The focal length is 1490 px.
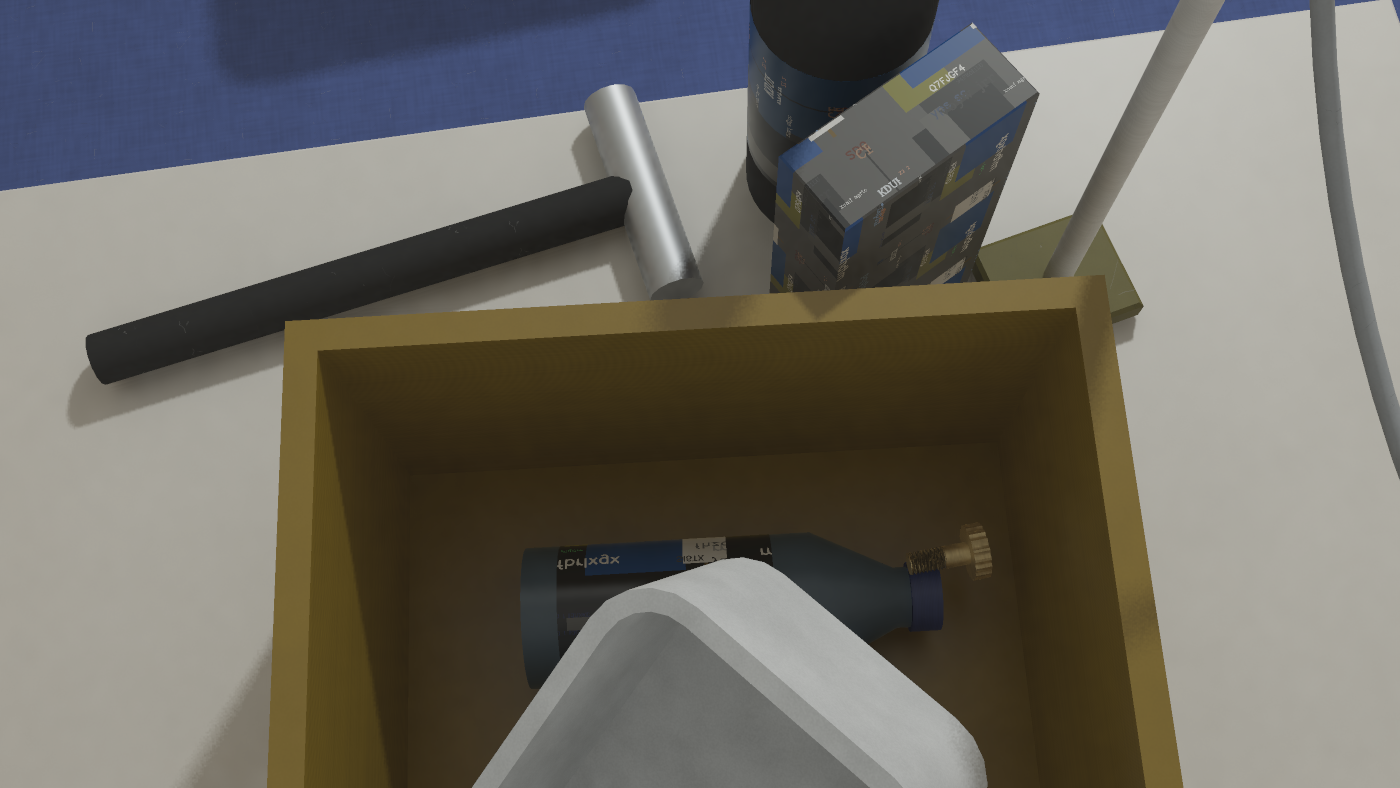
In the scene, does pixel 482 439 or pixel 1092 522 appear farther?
pixel 482 439

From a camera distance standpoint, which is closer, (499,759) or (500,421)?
(499,759)

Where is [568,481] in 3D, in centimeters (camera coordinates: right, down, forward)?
(-6.1, 4.1, 69.7)

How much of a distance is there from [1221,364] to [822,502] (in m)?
0.204

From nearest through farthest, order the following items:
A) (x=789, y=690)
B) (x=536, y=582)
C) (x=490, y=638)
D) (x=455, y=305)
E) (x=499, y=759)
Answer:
(x=789, y=690)
(x=499, y=759)
(x=536, y=582)
(x=490, y=638)
(x=455, y=305)

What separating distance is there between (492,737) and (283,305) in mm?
225

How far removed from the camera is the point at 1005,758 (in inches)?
25.70

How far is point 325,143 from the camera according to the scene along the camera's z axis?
176.0cm

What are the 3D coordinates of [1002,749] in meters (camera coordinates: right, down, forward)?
(0.133, 0.156, 0.654)

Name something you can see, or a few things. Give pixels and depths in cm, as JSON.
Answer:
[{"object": "hammer", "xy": [438, 255], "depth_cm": 71.2}]

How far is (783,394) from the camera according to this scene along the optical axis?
2.023 feet

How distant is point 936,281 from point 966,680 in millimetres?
179

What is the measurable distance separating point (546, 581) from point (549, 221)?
0.614 ft

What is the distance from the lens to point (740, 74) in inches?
70.07

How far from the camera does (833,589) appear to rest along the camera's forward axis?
0.621m

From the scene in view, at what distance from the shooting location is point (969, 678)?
0.664m

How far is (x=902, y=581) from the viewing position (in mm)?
636

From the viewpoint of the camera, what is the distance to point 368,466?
613 mm
